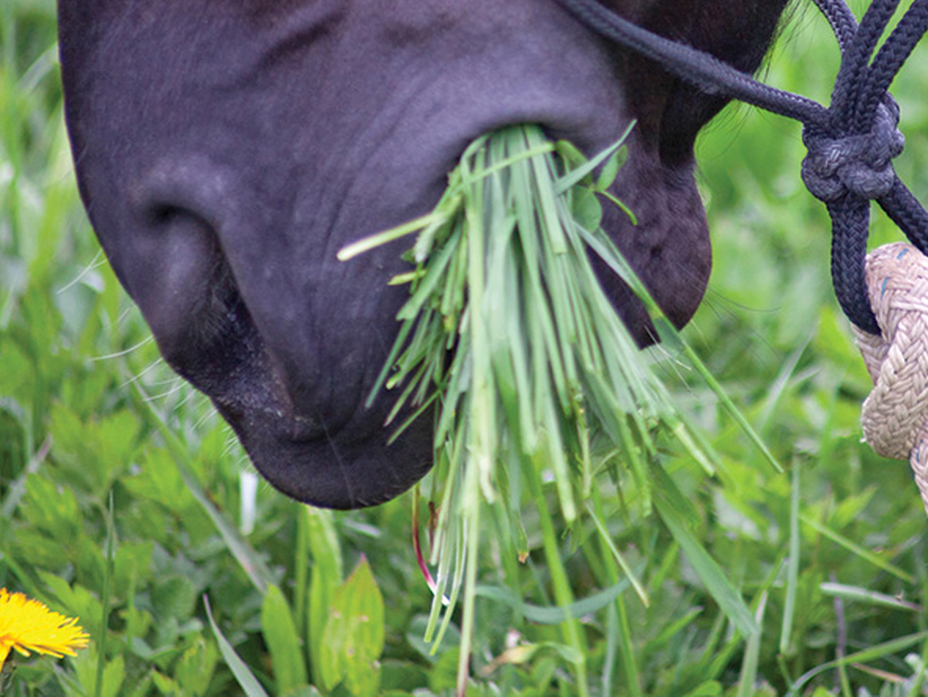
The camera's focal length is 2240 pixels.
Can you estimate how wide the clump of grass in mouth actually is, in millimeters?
Approximately 75 mm.

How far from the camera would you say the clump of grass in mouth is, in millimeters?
Approximately 523 mm.

